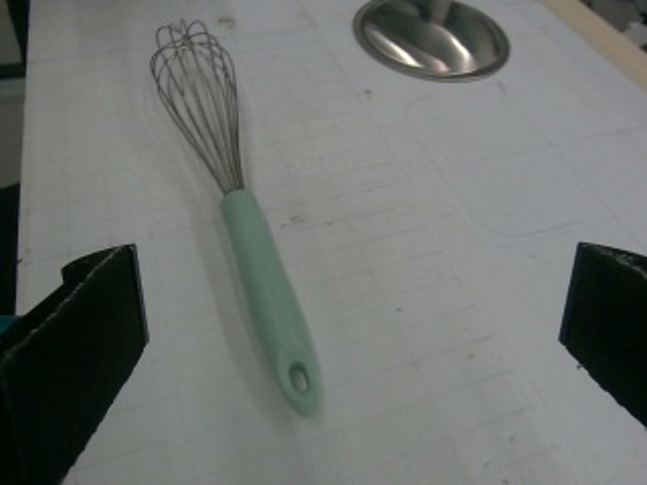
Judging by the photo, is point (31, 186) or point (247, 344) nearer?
point (247, 344)

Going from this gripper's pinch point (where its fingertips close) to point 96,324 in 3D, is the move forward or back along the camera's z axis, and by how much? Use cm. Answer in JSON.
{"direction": "back", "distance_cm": 4.0}

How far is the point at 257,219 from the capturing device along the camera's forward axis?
0.821 ft

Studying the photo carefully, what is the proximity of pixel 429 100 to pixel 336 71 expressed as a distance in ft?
0.27

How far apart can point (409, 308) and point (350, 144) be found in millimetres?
134

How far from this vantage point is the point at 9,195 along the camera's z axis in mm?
414

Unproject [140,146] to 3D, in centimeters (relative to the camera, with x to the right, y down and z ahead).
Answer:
(-12.8, -6.7, 30.2)

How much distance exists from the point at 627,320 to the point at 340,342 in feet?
0.54

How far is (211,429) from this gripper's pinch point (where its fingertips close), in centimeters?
13.3

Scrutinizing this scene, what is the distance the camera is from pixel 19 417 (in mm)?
55

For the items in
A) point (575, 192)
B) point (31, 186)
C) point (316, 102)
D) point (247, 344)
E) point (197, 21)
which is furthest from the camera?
point (197, 21)

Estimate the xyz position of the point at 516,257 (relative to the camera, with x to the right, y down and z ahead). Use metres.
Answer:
(0.119, 0.009, 0.278)

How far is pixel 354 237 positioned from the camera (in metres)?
0.27

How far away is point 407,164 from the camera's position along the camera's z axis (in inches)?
12.45

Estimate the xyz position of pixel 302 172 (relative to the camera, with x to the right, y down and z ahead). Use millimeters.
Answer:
(-15, -48, 301)

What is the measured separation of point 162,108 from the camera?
1.072 ft

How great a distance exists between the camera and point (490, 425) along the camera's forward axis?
21.7cm

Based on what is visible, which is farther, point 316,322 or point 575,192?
point 575,192

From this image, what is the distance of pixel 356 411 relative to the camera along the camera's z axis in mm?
214

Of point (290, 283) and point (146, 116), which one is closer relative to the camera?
point (290, 283)

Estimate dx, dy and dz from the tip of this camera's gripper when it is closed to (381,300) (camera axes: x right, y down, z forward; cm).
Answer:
(2.8, 2.6, 13.8)

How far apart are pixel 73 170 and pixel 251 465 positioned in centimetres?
21.8

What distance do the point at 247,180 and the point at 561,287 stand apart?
0.21m

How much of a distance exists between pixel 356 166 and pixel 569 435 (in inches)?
7.81

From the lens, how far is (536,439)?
0.21m

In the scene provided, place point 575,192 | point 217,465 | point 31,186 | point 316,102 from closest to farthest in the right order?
point 217,465
point 31,186
point 575,192
point 316,102

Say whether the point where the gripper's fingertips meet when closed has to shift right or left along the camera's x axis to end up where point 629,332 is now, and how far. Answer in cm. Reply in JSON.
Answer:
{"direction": "right", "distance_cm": 5.0}
